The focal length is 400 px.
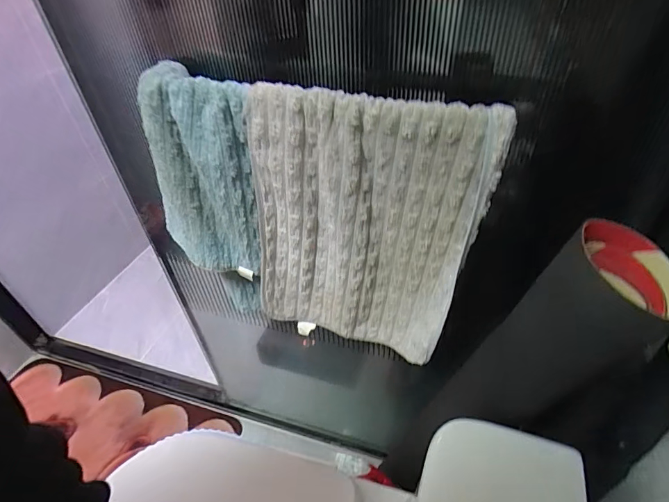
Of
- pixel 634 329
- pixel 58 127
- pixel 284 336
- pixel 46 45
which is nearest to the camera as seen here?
pixel 634 329

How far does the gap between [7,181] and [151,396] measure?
3.094 ft

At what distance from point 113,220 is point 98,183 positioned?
148 mm

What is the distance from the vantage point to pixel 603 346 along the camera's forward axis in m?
0.409

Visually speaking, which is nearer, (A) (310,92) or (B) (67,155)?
(A) (310,92)

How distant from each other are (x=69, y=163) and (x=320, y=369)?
124.3 centimetres

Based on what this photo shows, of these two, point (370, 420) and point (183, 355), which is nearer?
point (370, 420)

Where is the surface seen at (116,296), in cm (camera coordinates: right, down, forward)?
(-91.0, 19.0, 172.8)

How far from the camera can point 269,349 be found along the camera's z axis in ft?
3.241

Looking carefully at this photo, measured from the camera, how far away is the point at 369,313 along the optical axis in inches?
25.55

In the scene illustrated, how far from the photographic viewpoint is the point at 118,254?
169.3 cm

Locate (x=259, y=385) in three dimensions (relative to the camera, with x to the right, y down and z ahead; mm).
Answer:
(-220, 400, 1197)

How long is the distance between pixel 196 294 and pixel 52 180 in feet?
3.351

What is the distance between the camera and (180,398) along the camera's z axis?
4.366 feet

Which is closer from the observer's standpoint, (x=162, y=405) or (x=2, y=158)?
(x=162, y=405)

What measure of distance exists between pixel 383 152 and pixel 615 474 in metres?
0.492

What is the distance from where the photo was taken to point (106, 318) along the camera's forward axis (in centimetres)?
166.7

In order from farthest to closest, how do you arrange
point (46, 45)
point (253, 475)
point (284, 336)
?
point (46, 45)
point (284, 336)
point (253, 475)

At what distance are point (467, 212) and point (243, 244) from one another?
0.338m

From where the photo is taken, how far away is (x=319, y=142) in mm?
464

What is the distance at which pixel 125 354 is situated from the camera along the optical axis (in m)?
1.494

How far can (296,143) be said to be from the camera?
0.475 m

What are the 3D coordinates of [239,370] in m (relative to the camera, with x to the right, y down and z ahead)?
(-0.276, 0.352, 1.184)
